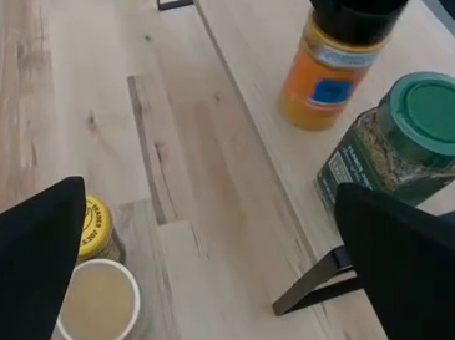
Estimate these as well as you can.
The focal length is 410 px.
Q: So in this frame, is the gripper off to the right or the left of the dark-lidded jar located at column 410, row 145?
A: left
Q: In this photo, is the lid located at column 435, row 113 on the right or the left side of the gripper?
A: right
